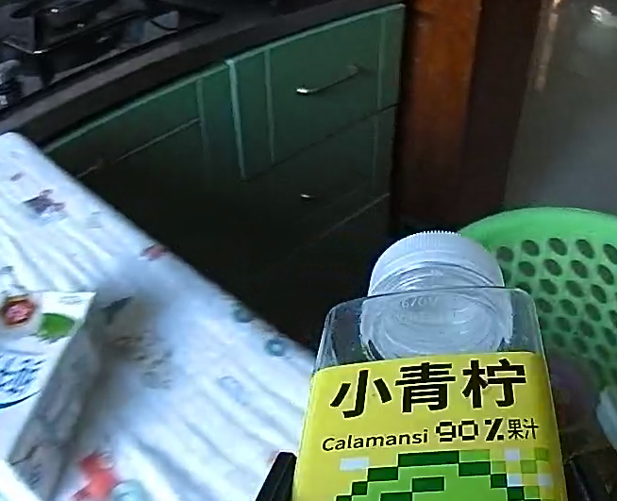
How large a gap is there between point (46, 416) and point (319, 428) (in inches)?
7.41

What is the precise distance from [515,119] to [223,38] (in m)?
0.782

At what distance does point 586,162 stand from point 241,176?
149.2 cm

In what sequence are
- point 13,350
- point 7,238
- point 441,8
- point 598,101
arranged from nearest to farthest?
1. point 13,350
2. point 7,238
3. point 441,8
4. point 598,101

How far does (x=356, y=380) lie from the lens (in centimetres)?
11.8

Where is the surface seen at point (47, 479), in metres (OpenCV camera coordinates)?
(-0.129, 0.101, 0.241)

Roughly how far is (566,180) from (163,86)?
1506mm

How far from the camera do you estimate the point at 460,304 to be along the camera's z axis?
0.129 m

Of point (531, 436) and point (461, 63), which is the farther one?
point (461, 63)

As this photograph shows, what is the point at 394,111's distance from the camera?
1191 mm

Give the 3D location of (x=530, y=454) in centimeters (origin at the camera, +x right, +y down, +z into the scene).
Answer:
(3.9, 3.6, 9.3)

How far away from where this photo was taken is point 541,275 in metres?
0.437

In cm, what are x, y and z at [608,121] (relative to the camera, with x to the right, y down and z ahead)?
(123.5, -58.1, 218.8)

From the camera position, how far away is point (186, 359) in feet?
1.000

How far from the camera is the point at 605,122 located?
86.10 inches

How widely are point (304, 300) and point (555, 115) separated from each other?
1576 millimetres

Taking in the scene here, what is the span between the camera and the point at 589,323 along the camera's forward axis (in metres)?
0.451

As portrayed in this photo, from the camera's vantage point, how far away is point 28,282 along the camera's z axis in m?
0.365

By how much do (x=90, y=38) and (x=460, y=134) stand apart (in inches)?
28.30

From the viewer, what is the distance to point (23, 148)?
0.523 m

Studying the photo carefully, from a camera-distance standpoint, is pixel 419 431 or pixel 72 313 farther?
pixel 72 313

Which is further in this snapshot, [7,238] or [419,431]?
[7,238]

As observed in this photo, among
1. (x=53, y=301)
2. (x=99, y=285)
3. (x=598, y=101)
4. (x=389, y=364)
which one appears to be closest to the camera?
(x=389, y=364)
